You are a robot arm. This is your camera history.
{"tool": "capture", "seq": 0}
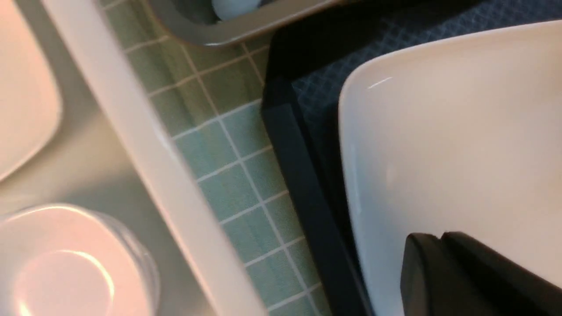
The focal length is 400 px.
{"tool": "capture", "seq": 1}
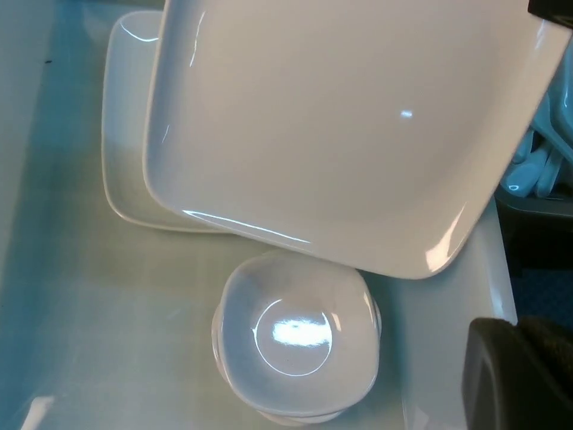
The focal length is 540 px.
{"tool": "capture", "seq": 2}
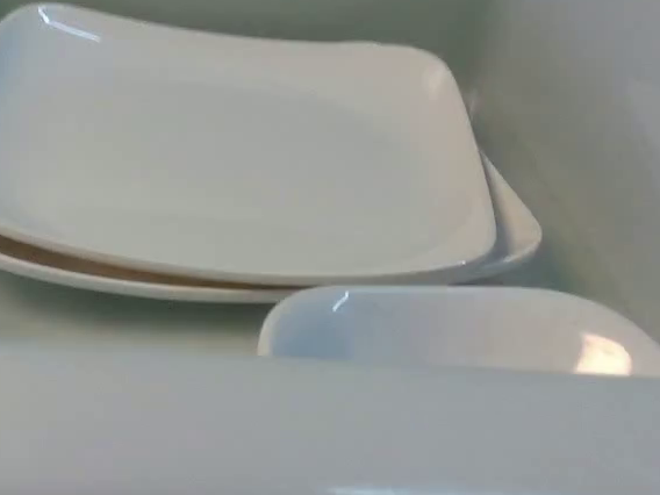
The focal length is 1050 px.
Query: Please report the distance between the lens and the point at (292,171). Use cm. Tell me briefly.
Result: 46.5 centimetres.
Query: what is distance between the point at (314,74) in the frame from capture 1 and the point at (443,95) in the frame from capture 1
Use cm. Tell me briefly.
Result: Roughly 8.5 centimetres in a straight line.
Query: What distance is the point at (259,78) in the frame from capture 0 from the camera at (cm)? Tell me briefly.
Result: It's about 31.3 centimetres away.
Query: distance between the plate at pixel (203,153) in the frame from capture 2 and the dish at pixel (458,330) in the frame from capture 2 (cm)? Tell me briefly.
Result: Looks like 17.5 centimetres.
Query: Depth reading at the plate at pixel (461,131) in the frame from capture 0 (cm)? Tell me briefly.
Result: Close to 32.4 centimetres.
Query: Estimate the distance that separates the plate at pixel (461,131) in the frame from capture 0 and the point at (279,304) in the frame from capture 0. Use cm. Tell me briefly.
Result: 20.1 centimetres
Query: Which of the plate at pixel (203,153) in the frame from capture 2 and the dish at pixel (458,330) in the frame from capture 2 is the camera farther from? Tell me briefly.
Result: The plate is more distant.
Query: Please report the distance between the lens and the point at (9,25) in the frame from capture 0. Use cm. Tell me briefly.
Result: Roughly 27.4 centimetres.
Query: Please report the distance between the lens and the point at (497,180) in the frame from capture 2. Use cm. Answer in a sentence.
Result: The camera is 47.5 centimetres from the point at (497,180) in the frame from capture 2.
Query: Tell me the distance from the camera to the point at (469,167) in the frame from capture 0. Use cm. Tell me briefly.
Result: Maybe 32.4 centimetres.
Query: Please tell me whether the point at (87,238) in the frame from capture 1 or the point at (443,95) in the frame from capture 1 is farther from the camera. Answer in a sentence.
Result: The point at (87,238) in the frame from capture 1 is farther.
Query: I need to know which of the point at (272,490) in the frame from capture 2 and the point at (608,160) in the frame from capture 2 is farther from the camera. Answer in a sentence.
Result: The point at (608,160) in the frame from capture 2 is further.
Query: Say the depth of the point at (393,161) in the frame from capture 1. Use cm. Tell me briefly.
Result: Roughly 36.4 centimetres from the viewpoint.
